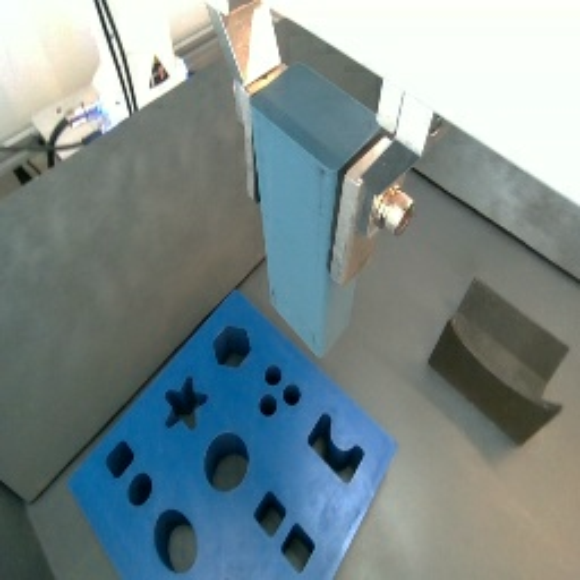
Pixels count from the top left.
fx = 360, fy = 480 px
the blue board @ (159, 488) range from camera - 0.33 m
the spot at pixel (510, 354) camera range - 0.44 m
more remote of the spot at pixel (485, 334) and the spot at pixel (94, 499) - The spot at pixel (485, 334)
